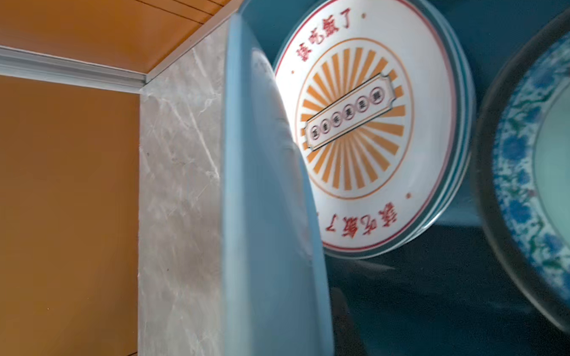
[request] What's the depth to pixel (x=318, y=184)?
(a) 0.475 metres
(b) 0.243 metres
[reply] (b)
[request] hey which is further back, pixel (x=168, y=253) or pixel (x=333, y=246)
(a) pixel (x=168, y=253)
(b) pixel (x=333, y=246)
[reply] (a)
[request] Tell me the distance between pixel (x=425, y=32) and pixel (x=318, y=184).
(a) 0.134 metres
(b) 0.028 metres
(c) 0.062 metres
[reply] (a)
